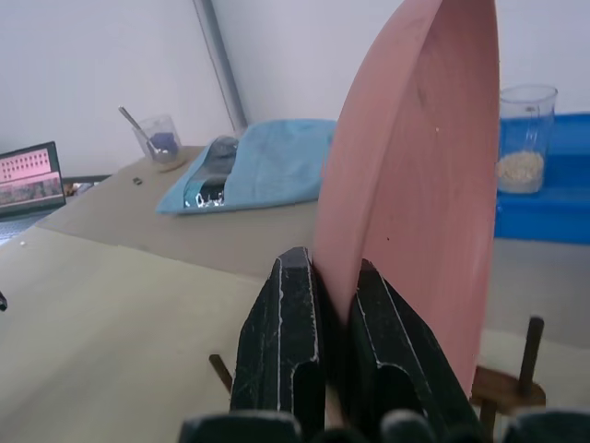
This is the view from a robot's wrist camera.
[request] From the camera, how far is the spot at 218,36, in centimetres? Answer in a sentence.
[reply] Along the camera's viewing axis, the spot at 218,36 is 92.7 cm out.
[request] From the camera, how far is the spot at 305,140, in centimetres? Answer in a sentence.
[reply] Along the camera's viewing axis, the spot at 305,140 is 59.5 cm out.
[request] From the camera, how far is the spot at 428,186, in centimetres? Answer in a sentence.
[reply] Along the camera's viewing axis, the spot at 428,186 is 15.6 cm out.
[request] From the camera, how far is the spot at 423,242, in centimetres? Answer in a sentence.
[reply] Along the camera's viewing axis, the spot at 423,242 is 16.1 cm out.
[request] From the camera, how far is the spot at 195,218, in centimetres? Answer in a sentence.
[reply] Along the camera's viewing axis, the spot at 195,218 is 60.9 cm out.
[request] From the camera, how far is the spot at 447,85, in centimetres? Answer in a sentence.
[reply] Along the camera's viewing axis, the spot at 447,85 is 14.6 cm out.
